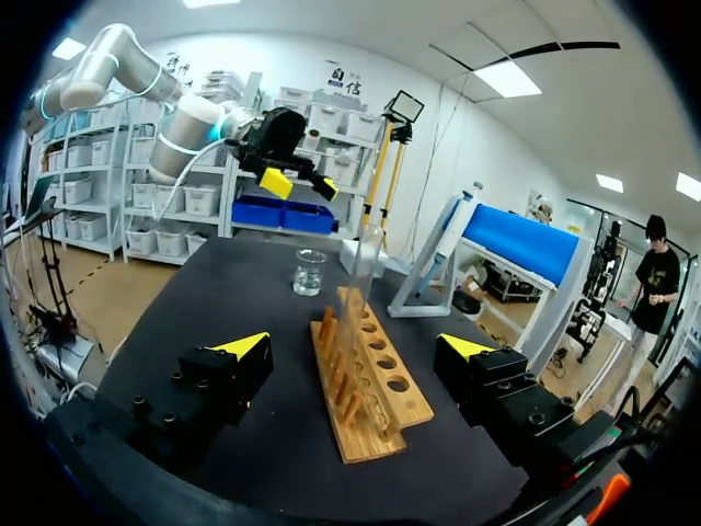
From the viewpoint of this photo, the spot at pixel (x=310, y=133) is 1.50 meters away.
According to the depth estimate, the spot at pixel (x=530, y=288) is 2.82 meters from the camera.
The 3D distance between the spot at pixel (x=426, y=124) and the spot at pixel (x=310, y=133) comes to 1.60 meters.
